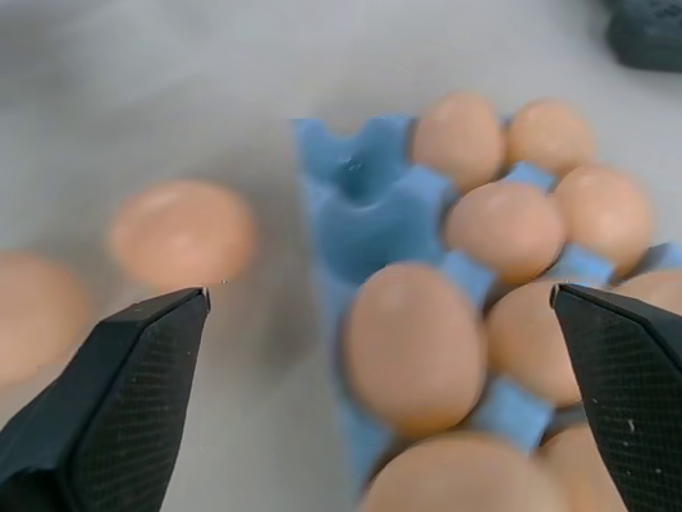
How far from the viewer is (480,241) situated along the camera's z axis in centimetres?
17.5

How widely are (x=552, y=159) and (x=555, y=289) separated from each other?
0.137m

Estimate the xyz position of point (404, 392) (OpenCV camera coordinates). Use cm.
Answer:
(1.7, 3.6, 13.4)

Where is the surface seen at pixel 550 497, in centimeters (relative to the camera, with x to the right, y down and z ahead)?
(4.9, 5.6, 11.4)

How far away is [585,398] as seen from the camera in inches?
3.46

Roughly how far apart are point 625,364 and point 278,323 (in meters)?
0.137

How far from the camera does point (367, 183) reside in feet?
0.755

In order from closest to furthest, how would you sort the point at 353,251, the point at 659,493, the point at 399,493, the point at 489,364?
the point at 659,493, the point at 399,493, the point at 489,364, the point at 353,251

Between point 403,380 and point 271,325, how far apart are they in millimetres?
73

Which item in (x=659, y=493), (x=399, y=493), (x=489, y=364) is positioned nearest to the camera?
(x=659, y=493)

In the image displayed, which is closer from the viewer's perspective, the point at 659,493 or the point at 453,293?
the point at 659,493

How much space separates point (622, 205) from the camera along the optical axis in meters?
0.188

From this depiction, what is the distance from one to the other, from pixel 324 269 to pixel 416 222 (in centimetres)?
4.9

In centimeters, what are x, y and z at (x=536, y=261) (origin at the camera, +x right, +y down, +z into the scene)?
(6.8, 0.2, 17.2)

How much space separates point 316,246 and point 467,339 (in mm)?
67

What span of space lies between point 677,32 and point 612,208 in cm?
23.1

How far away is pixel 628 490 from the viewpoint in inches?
2.88

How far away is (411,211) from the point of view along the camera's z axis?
0.196m

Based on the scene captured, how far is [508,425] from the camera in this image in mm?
137

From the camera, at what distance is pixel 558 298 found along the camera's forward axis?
0.100 meters

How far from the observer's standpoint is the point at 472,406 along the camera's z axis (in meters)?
0.140

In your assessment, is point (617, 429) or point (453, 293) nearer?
point (617, 429)

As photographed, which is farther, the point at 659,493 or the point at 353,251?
the point at 353,251
